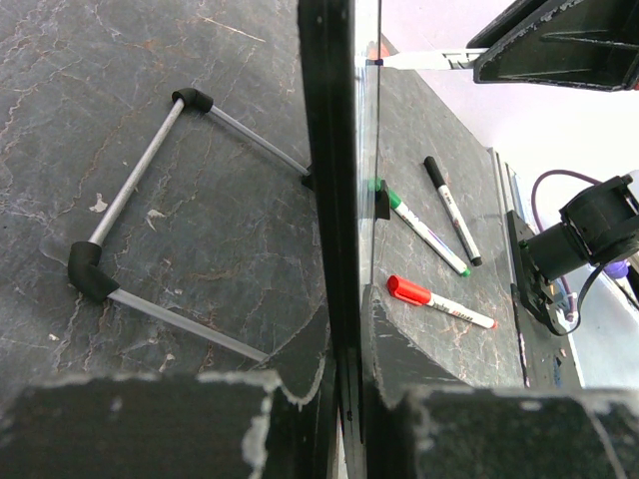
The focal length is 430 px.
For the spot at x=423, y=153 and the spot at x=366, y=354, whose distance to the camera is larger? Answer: The spot at x=423, y=153.
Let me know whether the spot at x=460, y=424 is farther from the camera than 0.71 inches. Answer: Yep.
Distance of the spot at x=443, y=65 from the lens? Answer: 8.8 inches.
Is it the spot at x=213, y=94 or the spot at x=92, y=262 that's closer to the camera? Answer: The spot at x=92, y=262.
